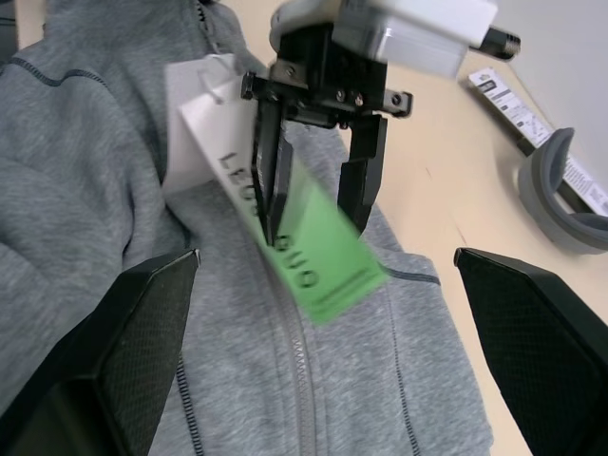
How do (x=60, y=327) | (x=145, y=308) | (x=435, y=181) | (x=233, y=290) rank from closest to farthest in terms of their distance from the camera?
(x=145, y=308) → (x=60, y=327) → (x=233, y=290) → (x=435, y=181)

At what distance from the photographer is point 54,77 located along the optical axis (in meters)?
0.279

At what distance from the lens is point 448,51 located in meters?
0.123

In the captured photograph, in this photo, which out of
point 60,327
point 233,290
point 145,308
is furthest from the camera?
point 233,290

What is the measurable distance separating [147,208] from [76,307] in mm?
70

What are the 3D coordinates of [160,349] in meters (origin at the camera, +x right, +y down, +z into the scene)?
(-0.028, 0.025, 0.076)

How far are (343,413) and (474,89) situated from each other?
22.40 inches

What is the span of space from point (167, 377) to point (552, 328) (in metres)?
0.076

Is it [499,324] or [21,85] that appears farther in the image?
[21,85]

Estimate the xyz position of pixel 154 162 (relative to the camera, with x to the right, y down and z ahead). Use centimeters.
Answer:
(-9.6, -4.1, 25.0)

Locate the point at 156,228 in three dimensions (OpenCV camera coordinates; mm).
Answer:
(-91, 2, 239)

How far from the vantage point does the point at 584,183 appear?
563mm

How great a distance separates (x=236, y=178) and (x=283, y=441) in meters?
0.155

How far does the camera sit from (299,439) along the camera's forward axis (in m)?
0.215

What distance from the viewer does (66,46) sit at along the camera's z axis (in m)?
0.290

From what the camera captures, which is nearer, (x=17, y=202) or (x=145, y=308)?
(x=145, y=308)

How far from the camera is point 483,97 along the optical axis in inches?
23.39

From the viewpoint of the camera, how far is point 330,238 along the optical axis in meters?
0.199

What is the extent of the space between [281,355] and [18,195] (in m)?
0.178

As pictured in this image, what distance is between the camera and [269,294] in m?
0.241

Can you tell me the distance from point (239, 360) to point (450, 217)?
0.993 ft

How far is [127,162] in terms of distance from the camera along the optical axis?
0.232 meters

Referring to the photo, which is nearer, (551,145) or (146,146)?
(146,146)
